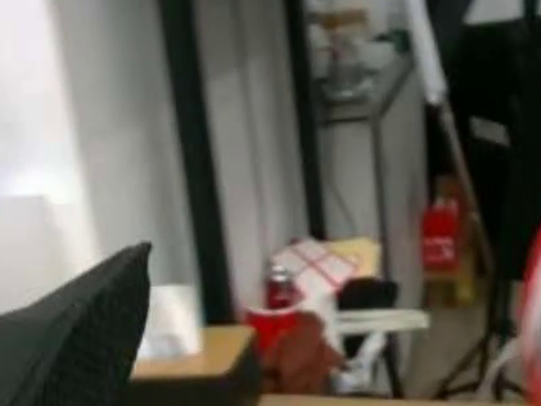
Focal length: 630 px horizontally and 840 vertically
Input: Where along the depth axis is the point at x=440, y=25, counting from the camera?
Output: 47.1 inches
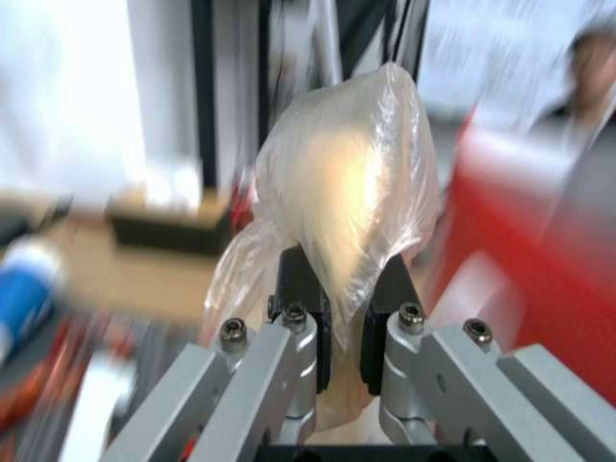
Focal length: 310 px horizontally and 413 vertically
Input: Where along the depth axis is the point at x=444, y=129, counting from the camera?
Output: 94.5 inches
